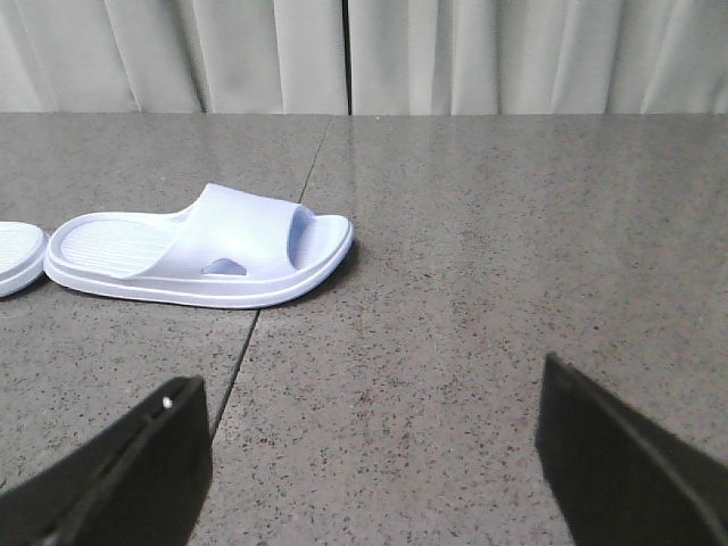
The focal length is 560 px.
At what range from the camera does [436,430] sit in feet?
1.048

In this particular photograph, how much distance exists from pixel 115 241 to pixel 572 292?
1.170ft

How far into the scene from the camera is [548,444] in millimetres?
110

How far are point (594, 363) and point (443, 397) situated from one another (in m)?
0.102

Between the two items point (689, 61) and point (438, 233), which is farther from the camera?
point (689, 61)

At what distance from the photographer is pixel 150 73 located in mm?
739

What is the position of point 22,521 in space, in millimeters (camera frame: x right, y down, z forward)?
(-40, 31, 67)

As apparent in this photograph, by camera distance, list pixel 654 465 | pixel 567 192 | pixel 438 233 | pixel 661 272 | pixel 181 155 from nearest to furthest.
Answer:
pixel 654 465 → pixel 661 272 → pixel 438 233 → pixel 567 192 → pixel 181 155

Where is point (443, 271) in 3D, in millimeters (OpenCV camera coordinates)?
(66, 9, 445)

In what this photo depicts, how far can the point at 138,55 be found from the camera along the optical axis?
724 millimetres

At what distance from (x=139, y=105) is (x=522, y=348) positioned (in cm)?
62.7

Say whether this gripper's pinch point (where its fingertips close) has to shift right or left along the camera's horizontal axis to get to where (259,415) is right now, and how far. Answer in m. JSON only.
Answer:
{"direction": "left", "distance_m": 0.063}

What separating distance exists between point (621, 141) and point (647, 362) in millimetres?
363

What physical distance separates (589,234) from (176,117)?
540 millimetres

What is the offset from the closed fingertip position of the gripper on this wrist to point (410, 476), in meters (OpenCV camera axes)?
(0.023, 0.082, 0.180)

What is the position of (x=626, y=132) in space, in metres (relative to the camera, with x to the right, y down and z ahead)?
(0.310, -0.149, 0.660)

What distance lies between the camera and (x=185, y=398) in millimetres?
103

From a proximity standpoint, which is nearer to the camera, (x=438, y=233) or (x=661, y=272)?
(x=661, y=272)

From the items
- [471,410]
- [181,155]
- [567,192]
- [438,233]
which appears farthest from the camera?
[181,155]

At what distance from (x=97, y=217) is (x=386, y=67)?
407mm

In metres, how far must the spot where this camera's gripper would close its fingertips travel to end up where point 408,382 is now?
0.238

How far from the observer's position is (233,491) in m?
0.292

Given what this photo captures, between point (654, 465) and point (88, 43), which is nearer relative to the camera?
point (654, 465)

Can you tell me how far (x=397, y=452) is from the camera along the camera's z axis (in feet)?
1.011

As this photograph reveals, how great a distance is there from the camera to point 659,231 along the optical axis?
48.1 centimetres

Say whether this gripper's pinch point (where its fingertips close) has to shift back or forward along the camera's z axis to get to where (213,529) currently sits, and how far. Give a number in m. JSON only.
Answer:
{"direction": "forward", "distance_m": 0.160}

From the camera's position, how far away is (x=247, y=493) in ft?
0.956
